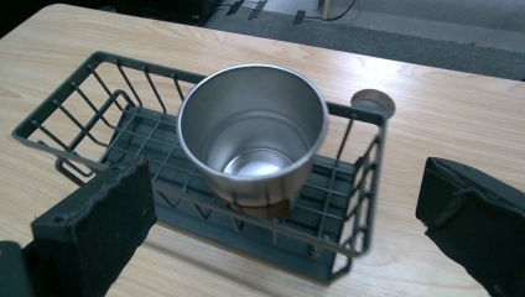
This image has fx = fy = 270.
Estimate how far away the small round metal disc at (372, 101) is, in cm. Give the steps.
Actual size: about 5.0 cm
Edge pixels: (353, 95), (396, 109)
Size in the image = sqrt((396 - 353)^2 + (109 - 95)^2) = 45 px
Depth = focal length * actual size / size in the image = 270 * 5.0 / 45 = 30.0 cm
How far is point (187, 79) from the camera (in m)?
0.204
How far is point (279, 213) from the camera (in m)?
0.173
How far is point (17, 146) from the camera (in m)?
0.300
